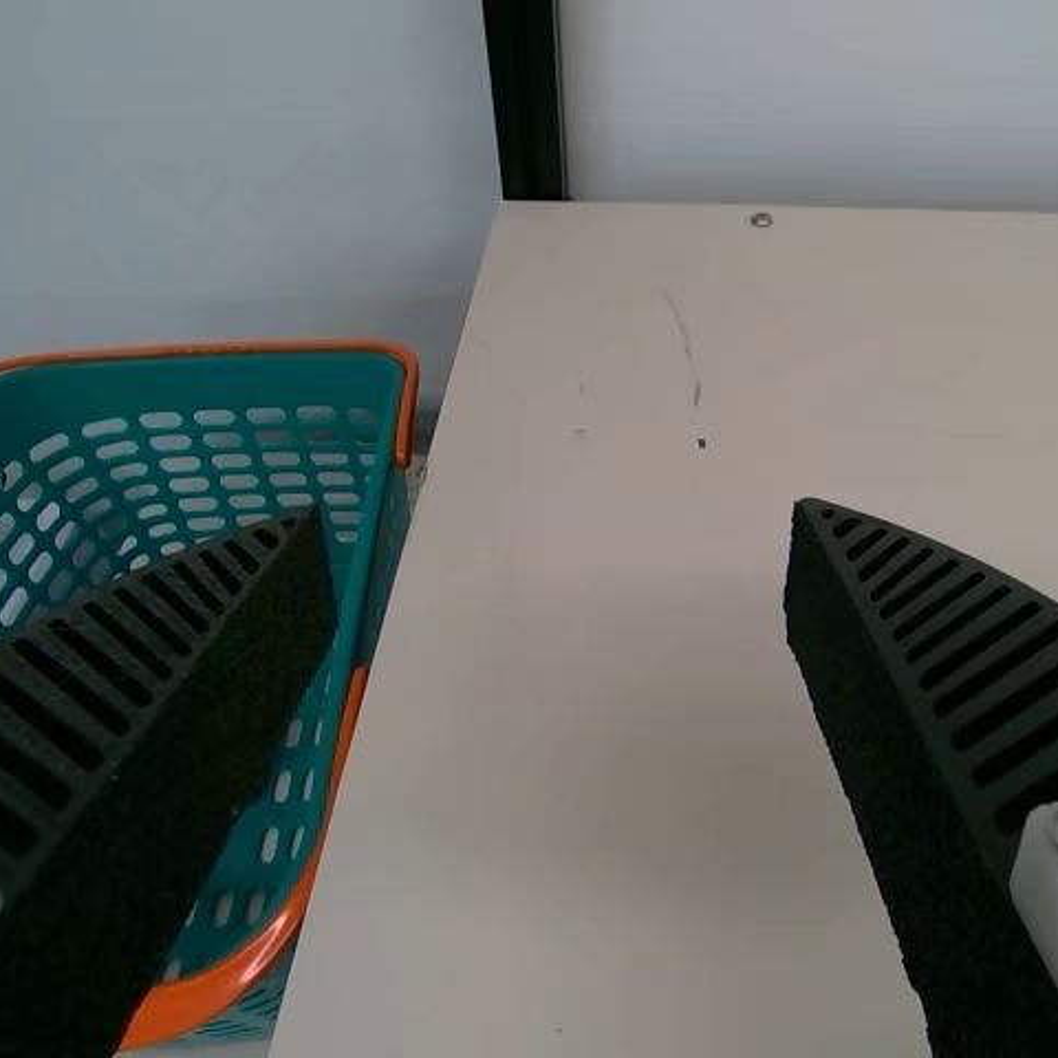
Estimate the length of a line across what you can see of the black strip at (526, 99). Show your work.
True size ≈ 4.0 cm
Edge pixels: (495, 101), (561, 98)
Size in the image = √((561 - 495)² + (101 - 98)²) = 66 px
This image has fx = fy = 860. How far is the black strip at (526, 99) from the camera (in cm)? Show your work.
Distance from the camera = focal length · true size / size in the image = 860 · 4.0 / 66 = 52.1 cm
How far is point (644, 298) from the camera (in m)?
0.48
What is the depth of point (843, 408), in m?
0.42
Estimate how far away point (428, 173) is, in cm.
59.5
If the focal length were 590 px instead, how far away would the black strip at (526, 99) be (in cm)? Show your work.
Distance from the camera = focal length · true size / size in the image = 590 · 4.0 / 66 = 35.8 cm
